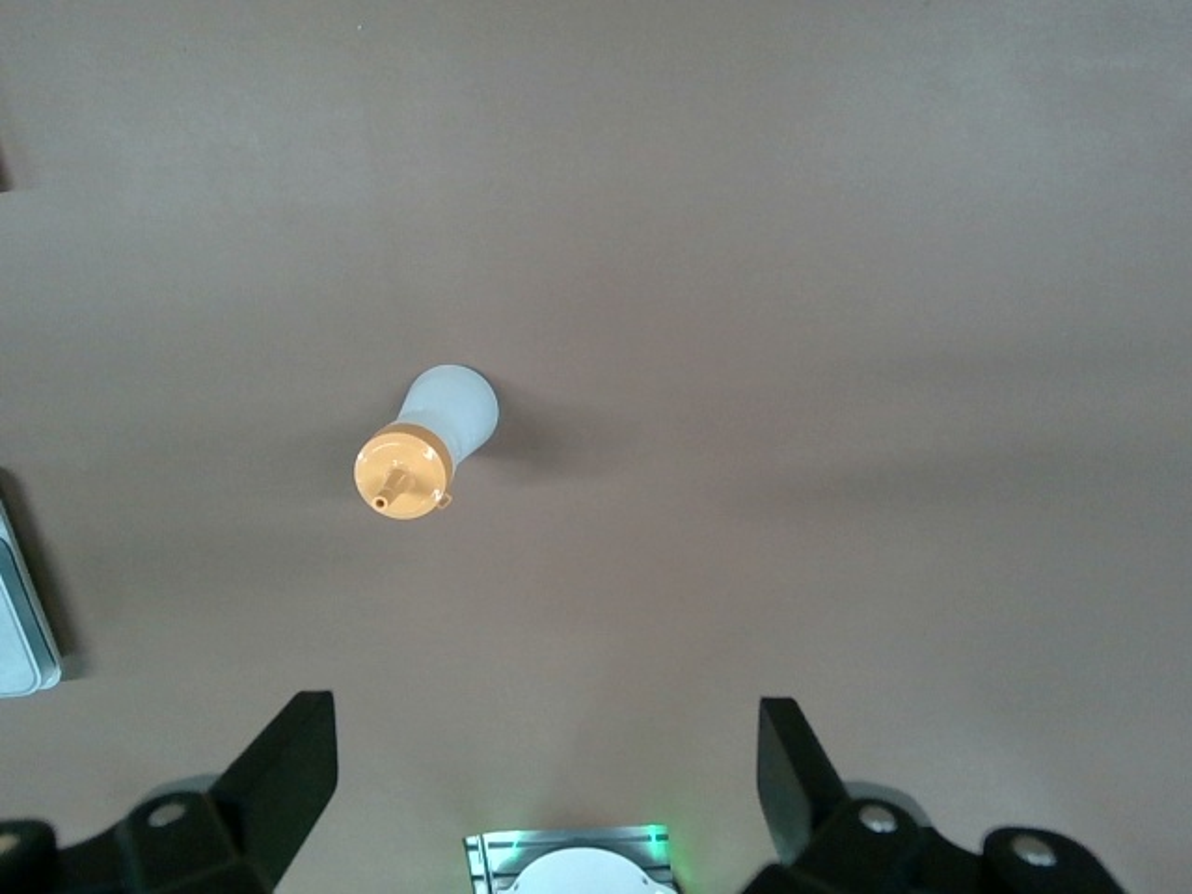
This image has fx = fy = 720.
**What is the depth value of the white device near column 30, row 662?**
approx. 0.600 meters

